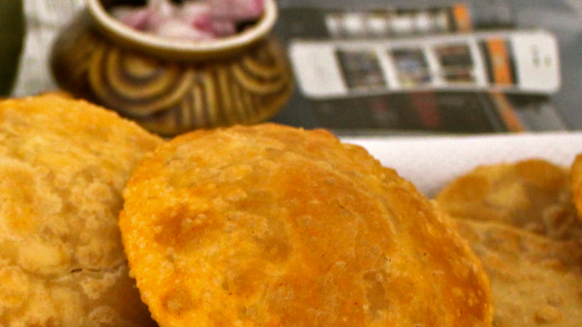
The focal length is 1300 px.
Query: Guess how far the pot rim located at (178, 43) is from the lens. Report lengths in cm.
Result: 49 centimetres.
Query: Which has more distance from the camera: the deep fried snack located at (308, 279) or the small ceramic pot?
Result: The small ceramic pot.
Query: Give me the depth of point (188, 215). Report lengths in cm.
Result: 37 centimetres.
